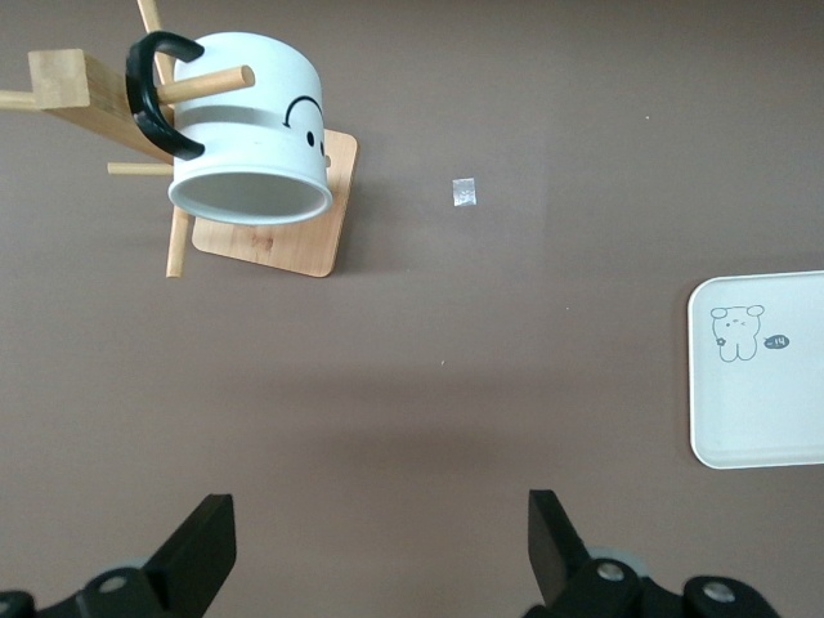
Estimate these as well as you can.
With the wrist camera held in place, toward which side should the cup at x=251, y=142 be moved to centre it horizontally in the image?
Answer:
Right
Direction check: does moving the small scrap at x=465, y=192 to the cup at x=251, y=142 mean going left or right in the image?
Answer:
Left
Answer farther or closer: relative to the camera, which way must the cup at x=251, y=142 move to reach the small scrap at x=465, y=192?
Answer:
Farther
